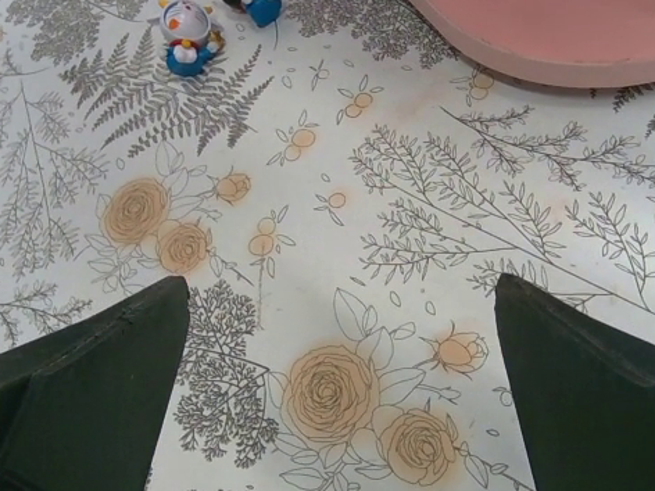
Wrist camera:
> how far away is the spot at pixel (75, 95) from the camera in this shot
Roughly is fine. Use a full sentence.
The z-distance from the camera to the spot at pixel (75, 95) is 35 centimeters.
> So how far away from us is the spot at pixel (468, 9) in this picture? Roughly is fine. Use a full sentence.
The estimated depth of the spot at pixel (468, 9) from the camera is 25 centimeters.
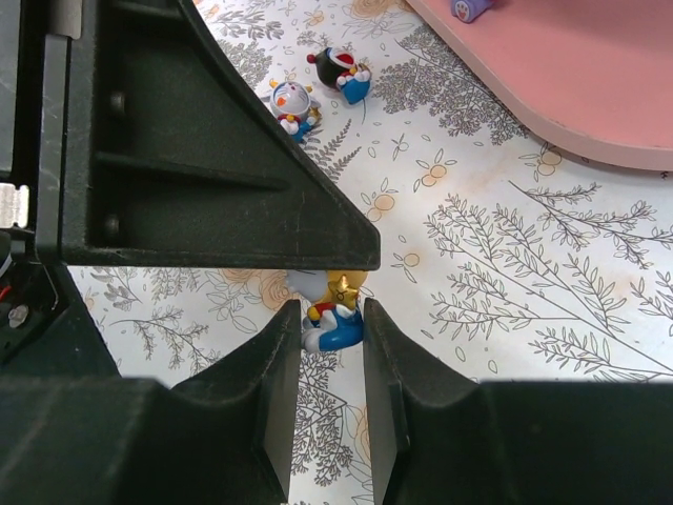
> how far away is the spot at pixel (127, 177) from the camera in this shot
Roughly is fine. Use a full sentence.
The z-distance from the camera to the spot at pixel (127, 177) is 10 centimeters.
> So how far away from us is the spot at pixel (595, 259) in this picture? Roughly is fine. Use a full sentence.
The estimated depth of the spot at pixel (595, 259) from the camera is 19 centimeters.
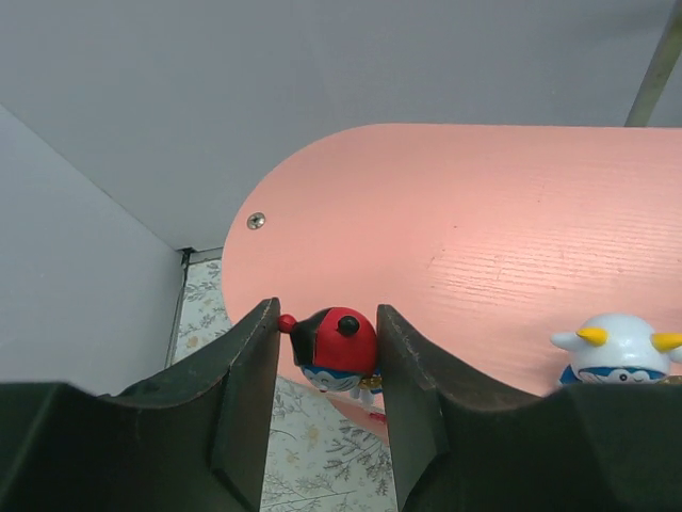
> how far away is the spot at pixel (164, 186) from the camera in this shot
Roughly is fine. Use a full sentence.
The z-distance from the camera to the spot at pixel (164, 186) is 64 centimeters.
> So how far away from us is the spot at pixel (239, 86) in this picture? Roughly is fine. Use a full sentence.
The estimated depth of the spot at pixel (239, 86) from the camera is 50 centimeters.
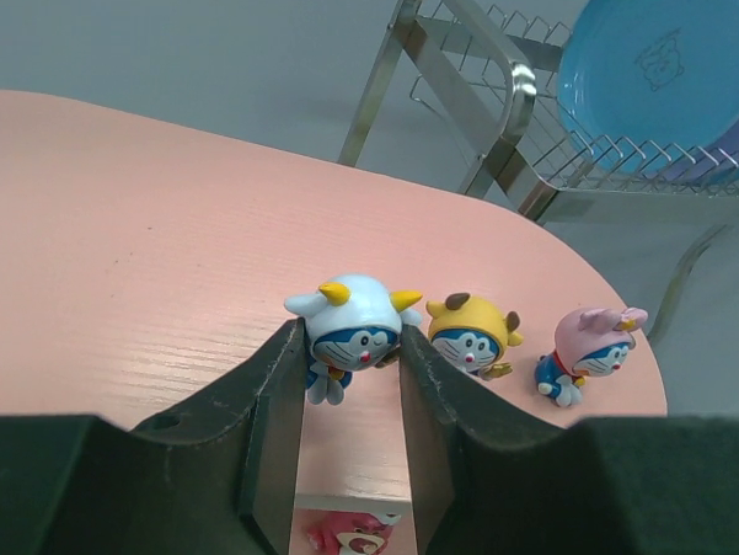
> how far away is the spot at pixel (399, 334) from the camera in this shot
Roughly is fine. Use a full sentence.
The z-distance from the camera to the spot at pixel (399, 334) is 14 centimeters.
> So how far away from us is the spot at pixel (60, 238) in this picture? Roughly is fine. Use a full sentence.
The estimated depth of the spot at pixel (60, 238) from the camera is 18 centimeters.
